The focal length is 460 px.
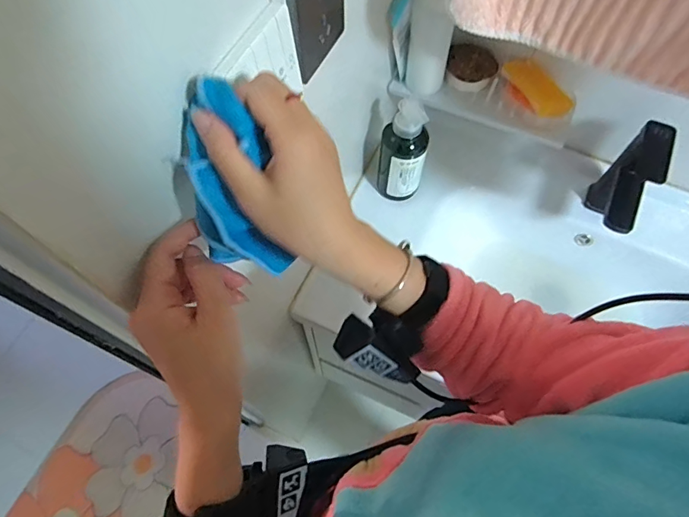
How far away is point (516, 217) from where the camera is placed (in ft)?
2.717

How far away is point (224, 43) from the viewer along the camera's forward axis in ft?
1.029

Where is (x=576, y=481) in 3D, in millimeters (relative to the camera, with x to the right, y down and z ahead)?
(110, 106, 210)

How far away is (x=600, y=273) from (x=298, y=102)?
744 mm

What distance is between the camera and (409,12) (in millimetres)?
617

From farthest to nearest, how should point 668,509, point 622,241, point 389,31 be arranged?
1. point 622,241
2. point 389,31
3. point 668,509

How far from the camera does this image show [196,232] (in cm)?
32.6

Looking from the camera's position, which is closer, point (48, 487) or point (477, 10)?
point (477, 10)

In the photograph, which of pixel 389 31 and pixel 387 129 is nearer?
pixel 389 31

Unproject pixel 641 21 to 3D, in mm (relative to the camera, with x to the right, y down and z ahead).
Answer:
(268, -214, 400)

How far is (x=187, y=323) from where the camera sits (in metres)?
0.293

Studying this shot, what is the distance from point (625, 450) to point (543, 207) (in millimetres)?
660

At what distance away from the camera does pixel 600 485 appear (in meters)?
0.202

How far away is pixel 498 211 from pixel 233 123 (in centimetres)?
65.7

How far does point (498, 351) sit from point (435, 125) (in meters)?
0.603

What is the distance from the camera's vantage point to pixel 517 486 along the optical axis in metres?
0.229

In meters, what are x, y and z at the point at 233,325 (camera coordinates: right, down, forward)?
(-0.072, 0.044, 0.303)

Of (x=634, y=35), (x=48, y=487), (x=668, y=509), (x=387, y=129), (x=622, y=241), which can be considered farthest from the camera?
(x=48, y=487)

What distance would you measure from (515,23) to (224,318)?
0.417 metres

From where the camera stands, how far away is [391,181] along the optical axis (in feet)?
2.388

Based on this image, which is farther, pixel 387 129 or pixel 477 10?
pixel 387 129

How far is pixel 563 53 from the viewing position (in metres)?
0.463

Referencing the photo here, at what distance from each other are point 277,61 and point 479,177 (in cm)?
58.2
